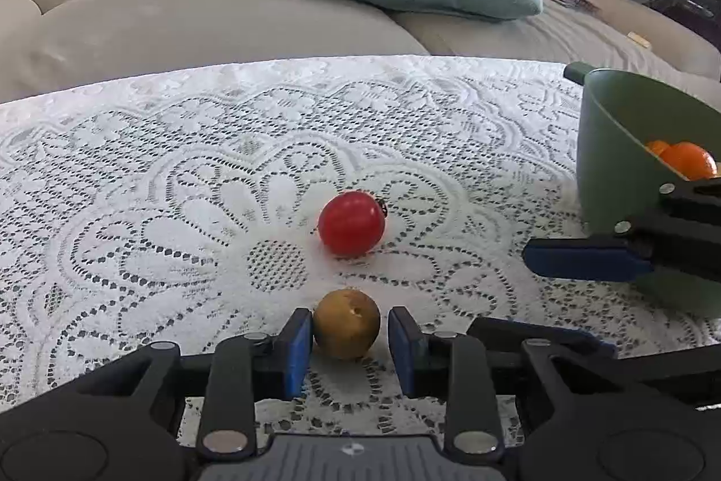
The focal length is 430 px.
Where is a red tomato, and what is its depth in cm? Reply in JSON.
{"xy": [351, 222], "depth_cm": 19.7}
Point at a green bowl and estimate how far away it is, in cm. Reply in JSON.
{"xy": [627, 108], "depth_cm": 26.6}
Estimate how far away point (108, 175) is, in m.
0.245
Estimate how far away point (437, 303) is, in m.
0.191
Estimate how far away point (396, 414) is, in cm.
14.6
